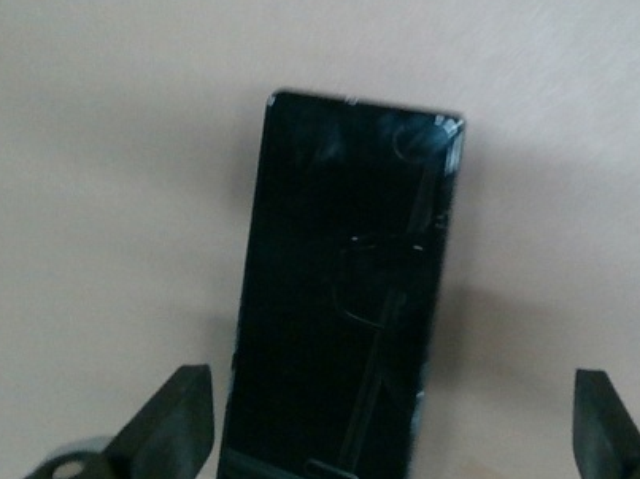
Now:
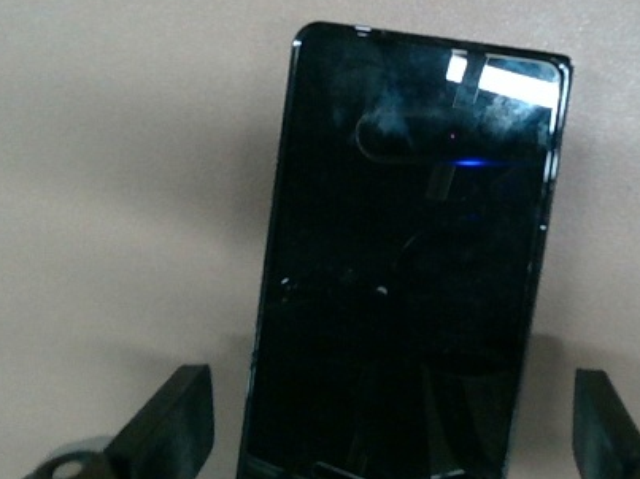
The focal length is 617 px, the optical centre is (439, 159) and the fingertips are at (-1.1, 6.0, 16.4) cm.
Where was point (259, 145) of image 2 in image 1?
[244, 146]
